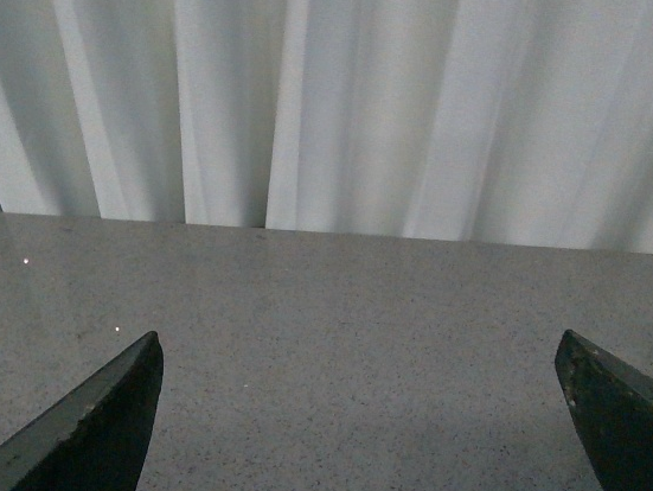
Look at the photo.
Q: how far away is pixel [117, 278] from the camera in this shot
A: 58.7 cm
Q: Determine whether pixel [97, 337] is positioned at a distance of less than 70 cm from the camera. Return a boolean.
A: true
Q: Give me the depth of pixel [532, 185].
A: 65.4 cm
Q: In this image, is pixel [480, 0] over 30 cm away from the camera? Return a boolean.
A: true
